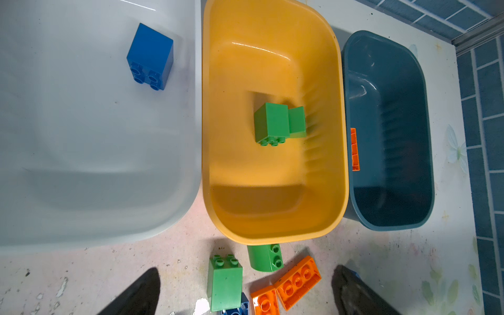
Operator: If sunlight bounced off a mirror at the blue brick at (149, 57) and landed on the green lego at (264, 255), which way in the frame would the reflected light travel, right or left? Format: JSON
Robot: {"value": "right"}
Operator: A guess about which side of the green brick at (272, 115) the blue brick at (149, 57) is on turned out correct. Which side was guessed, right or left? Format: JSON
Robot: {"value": "left"}
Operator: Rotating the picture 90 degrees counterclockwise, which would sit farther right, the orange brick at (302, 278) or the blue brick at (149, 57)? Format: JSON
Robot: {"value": "the orange brick"}
